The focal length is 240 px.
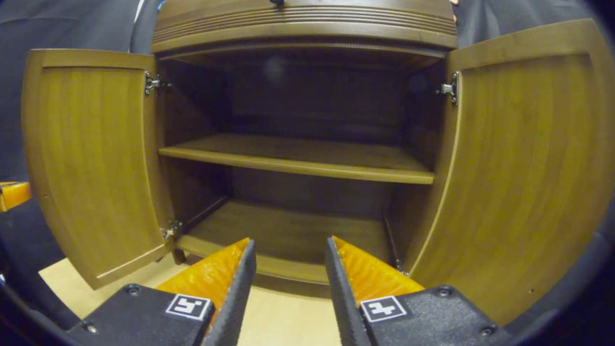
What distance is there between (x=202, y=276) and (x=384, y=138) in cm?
60.6

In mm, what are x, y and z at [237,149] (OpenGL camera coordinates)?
(-143, 51, -450)

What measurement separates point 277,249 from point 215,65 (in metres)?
0.552

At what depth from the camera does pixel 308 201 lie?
768 millimetres

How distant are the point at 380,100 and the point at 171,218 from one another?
651 millimetres

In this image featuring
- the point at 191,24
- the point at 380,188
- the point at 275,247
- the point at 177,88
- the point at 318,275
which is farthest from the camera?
the point at 380,188

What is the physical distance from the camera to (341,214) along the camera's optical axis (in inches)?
30.28

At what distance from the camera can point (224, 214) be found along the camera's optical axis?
0.690 meters

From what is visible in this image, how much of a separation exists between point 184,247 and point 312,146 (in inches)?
16.92

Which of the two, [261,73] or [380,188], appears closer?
[261,73]

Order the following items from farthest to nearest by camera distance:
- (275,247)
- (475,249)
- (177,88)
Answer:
(275,247) → (177,88) → (475,249)

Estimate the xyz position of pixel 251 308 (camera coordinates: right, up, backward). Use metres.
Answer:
(-0.126, -0.379, -0.460)

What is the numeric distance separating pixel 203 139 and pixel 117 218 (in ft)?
0.998

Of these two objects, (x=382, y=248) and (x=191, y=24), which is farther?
(x=382, y=248)

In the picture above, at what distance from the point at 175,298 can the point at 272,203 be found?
73.1 cm

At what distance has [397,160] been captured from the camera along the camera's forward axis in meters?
0.438

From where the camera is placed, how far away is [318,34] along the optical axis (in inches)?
10.71

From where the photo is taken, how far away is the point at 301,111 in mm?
631

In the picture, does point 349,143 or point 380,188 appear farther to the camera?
point 380,188

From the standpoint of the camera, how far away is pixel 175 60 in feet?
1.239

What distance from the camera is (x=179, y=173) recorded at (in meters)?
0.500

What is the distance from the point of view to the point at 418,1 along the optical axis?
0.232 m

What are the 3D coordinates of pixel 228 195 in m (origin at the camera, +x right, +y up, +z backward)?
(-0.276, -0.093, -0.777)
